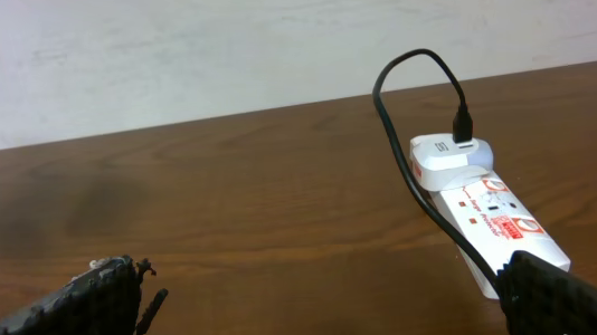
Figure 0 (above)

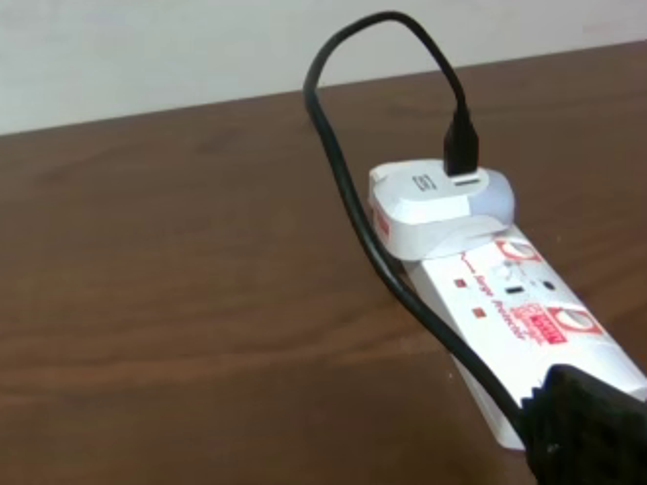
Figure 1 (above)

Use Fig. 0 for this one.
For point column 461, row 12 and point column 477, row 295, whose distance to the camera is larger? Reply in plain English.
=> I'd go with point column 461, row 12.
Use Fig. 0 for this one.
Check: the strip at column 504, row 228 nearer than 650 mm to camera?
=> yes
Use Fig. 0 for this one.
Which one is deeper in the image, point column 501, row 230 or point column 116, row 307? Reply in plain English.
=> That would be point column 501, row 230.
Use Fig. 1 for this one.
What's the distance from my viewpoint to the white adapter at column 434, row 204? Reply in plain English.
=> Roughly 343 mm.
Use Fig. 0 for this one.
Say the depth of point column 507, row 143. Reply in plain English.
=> Approximately 422 mm.
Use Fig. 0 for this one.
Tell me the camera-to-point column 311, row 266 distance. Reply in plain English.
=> About 310 mm from the camera.
